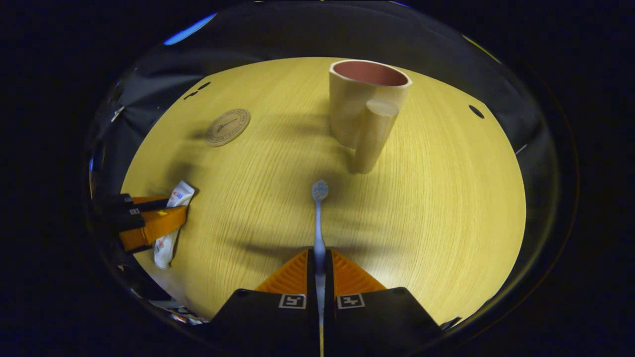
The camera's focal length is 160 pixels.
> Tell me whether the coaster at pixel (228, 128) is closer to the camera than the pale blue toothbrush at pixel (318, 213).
Nope
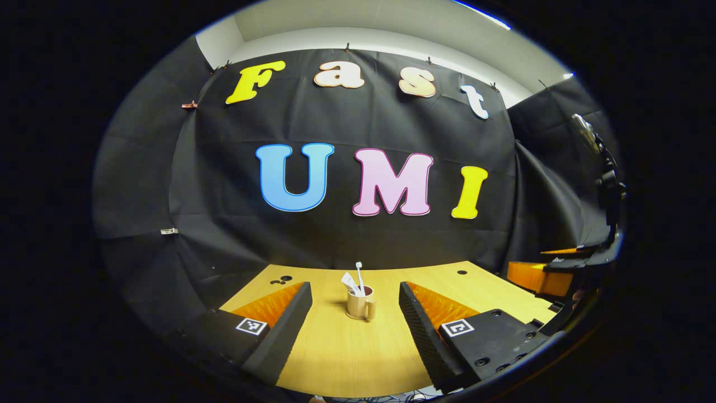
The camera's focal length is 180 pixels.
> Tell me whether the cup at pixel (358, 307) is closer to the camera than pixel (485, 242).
Yep
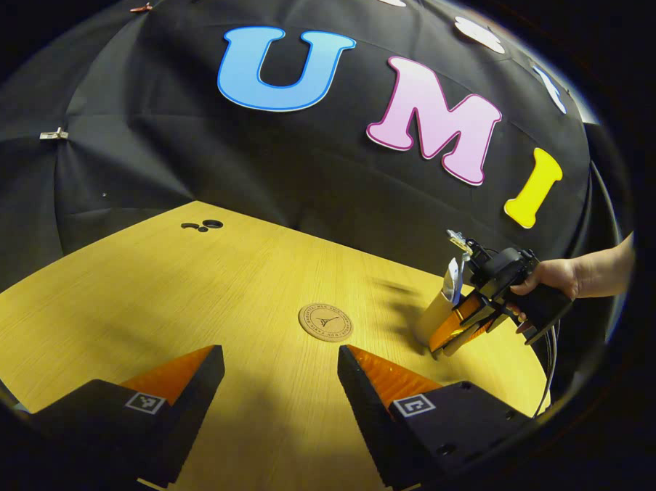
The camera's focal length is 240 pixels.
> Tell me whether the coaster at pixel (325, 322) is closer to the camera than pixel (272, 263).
Yep
